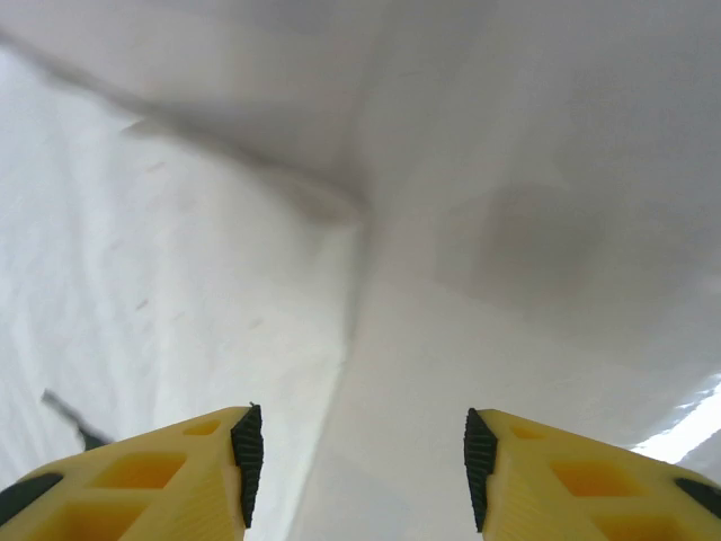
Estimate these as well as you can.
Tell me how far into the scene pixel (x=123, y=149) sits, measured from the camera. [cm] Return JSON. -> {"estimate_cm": 17.2}
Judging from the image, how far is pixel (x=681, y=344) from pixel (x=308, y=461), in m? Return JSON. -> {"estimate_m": 0.134}
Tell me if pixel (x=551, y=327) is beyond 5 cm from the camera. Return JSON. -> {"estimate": true}
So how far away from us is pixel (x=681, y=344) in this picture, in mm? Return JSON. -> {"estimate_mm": 99}
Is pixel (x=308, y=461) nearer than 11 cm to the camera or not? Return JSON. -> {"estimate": false}
